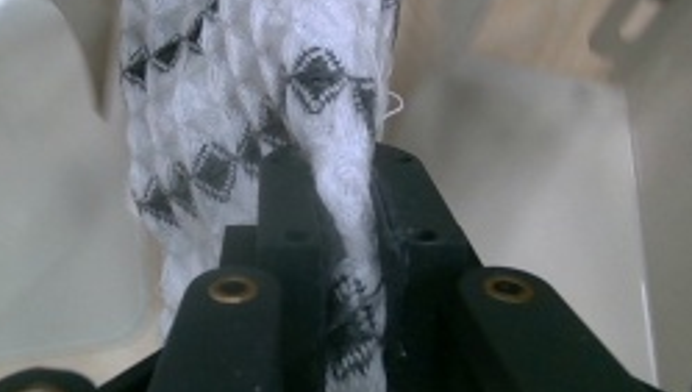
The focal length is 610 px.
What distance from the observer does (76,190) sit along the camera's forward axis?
0.17 metres

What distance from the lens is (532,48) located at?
0.779 feet

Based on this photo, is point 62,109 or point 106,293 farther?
point 62,109

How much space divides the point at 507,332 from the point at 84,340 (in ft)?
0.41

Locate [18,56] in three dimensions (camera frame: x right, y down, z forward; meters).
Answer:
(-0.112, -0.048, 0.193)

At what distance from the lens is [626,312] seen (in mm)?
188

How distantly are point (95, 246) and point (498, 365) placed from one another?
13.5 centimetres

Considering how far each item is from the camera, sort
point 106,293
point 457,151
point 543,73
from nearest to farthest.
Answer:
1. point 106,293
2. point 457,151
3. point 543,73

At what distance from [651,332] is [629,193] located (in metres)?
0.05

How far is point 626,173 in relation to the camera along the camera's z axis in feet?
0.70

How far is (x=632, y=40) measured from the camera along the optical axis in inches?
8.27

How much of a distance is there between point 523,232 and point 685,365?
53 mm

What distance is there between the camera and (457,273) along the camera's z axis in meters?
0.08

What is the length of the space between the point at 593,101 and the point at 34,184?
0.19 meters

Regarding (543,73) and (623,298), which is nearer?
(623,298)

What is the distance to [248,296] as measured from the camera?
6.9 centimetres

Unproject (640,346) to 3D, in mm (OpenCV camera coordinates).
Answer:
(83, 42, 184)

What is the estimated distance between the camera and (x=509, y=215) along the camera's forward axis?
0.20 meters

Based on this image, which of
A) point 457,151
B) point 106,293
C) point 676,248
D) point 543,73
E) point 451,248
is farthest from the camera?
point 543,73

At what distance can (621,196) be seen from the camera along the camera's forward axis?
20.8 centimetres

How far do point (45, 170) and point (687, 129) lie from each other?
194 millimetres

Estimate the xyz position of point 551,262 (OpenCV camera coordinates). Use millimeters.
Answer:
(61, 20, 191)

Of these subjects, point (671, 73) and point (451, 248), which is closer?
point (451, 248)
